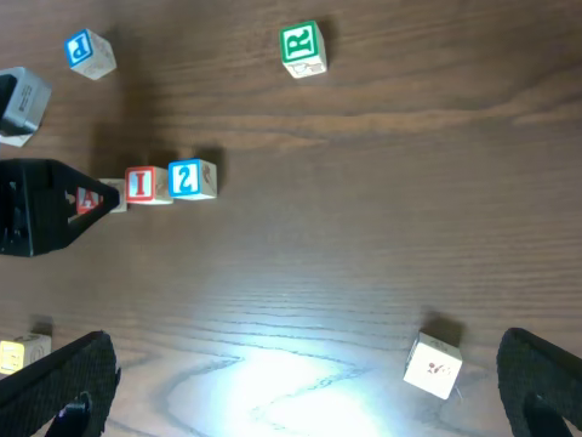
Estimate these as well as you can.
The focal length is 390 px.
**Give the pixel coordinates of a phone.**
I don't see the phone anywhere in the frame.

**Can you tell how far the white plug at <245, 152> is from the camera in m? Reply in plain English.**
I'd need a view that shows the white plug, and this one doesn't.

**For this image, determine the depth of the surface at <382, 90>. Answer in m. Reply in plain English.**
It's 0.311 meters away.

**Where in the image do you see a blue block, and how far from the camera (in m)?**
<90, 54>, 0.361 meters

